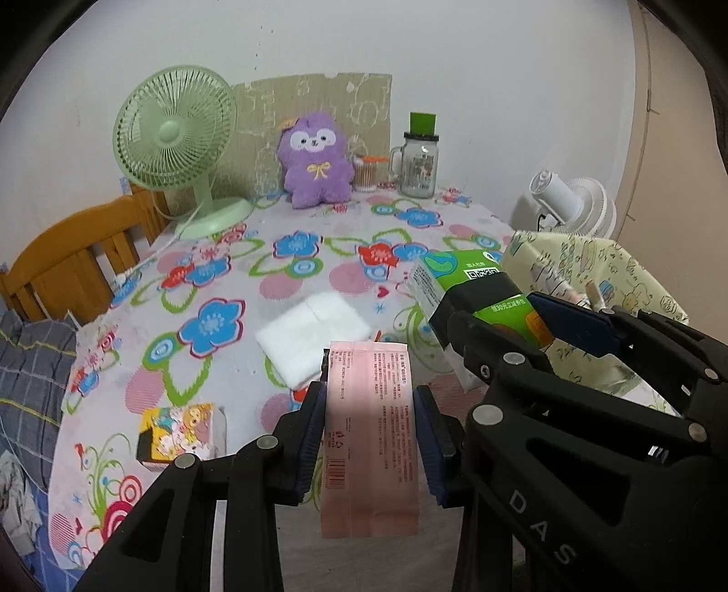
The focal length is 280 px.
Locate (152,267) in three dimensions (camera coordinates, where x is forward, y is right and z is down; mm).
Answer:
(369, -365, -88)

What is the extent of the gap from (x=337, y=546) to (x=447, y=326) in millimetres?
151

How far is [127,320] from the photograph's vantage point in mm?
276

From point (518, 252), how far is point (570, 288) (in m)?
0.064

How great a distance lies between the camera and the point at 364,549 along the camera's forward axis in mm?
132

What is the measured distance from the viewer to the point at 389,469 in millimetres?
100

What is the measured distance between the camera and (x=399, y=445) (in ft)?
0.348

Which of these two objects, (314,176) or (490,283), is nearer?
(490,283)

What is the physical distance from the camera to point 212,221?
441 mm

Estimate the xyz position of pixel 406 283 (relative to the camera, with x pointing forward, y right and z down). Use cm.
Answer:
(32.5, 4.6, -4.1)

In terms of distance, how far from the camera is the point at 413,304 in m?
0.298

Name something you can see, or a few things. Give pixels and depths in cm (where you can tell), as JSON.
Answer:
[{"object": "small cartoon tissue pack", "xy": [182, 433], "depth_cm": 15.9}, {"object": "folded white cloth", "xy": [314, 337], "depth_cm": 23.3}, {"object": "purple plush toy", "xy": [316, 160], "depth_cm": 46.5}, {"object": "flat pink tissue pack", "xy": [370, 437], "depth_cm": 10.7}, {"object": "flowered tablecloth", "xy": [214, 319], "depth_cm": 28.1}, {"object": "wooden chair", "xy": [68, 260]}]

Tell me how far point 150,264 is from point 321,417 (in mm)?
474

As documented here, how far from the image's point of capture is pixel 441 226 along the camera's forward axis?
44.6 centimetres

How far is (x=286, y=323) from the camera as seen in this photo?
9.51 inches

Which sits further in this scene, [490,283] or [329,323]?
[329,323]

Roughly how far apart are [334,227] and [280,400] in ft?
1.021

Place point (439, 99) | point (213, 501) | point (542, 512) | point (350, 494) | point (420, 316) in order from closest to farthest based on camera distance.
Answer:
point (542, 512)
point (213, 501)
point (350, 494)
point (420, 316)
point (439, 99)
